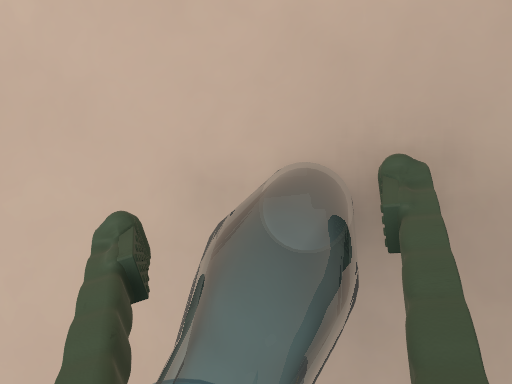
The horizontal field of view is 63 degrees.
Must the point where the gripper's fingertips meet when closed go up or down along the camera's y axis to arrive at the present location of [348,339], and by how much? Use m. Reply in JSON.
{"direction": "down", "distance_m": 0.071}

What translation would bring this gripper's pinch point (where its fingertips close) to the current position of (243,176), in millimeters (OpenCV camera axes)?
(-8, -15, 42)

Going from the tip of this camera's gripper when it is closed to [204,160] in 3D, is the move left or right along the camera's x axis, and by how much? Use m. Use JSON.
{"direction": "left", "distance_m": 0.029}

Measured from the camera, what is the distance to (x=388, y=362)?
219 mm

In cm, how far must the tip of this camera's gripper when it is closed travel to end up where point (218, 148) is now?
5.6

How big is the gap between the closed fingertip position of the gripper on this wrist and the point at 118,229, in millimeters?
57

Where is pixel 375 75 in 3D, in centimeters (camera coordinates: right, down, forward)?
(5.6, -5.4, 19.3)

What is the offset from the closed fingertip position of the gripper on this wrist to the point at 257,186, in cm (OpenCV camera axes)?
(-0.1, -1.0, 4.2)

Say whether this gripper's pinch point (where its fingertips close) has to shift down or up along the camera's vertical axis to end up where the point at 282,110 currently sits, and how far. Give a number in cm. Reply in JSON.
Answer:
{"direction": "up", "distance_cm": 4.7}

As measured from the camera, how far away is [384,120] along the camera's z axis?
19.6 centimetres

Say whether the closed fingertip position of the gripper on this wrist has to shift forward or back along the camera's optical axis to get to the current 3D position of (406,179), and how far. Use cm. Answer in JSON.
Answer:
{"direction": "back", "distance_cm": 2.7}

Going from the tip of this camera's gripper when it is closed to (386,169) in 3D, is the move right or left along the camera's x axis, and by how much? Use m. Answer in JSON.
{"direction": "right", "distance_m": 0.047}

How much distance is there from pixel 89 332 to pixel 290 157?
0.433ft

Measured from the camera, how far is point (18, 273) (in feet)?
0.845

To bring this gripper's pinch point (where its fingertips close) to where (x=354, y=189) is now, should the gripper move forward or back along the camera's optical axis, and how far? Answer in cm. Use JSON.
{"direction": "forward", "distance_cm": 3.2}

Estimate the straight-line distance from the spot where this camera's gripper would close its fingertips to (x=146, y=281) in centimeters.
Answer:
5.4

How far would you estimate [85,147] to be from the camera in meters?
0.231

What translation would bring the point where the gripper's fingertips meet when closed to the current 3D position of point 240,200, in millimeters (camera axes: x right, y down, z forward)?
(-10, -3, 45)

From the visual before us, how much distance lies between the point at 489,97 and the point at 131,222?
164 mm
